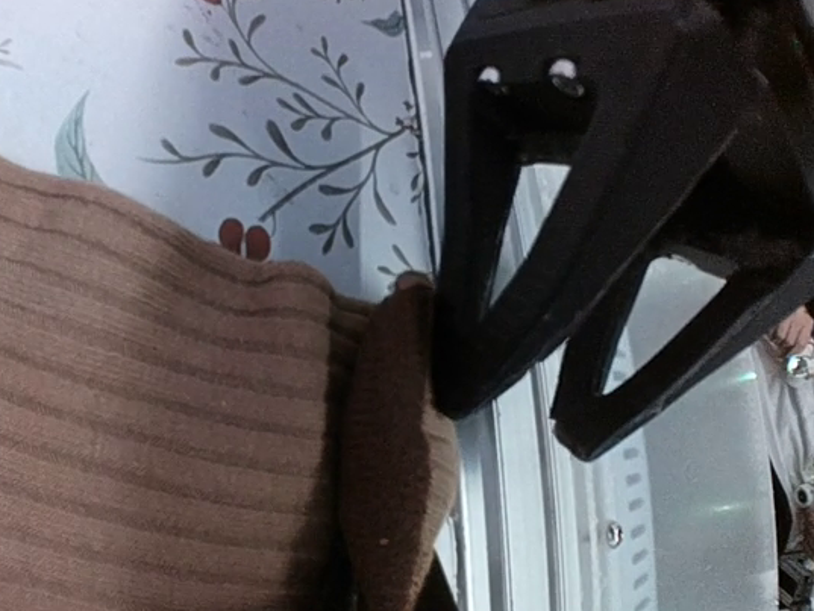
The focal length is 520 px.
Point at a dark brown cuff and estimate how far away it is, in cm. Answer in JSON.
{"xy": [397, 451], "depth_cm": 8.5}
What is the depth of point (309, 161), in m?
0.12
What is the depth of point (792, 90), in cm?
6.4
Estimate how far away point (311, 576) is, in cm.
8.2
